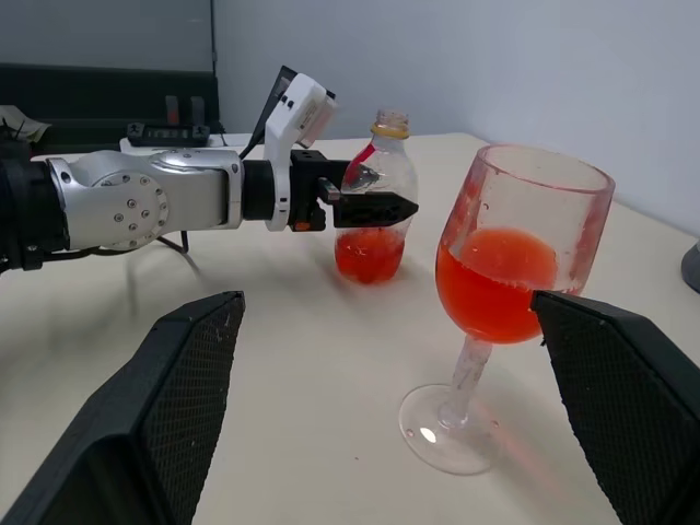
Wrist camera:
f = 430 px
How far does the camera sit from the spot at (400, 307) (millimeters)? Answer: ~372 millimeters.
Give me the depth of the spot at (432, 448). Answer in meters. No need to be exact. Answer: ~0.26 meters.
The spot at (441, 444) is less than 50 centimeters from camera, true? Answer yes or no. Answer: Yes.
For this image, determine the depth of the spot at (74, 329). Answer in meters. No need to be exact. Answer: ~0.31 meters.
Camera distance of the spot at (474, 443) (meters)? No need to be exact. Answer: ~0.27 meters.
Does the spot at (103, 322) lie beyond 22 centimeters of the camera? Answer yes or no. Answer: Yes.
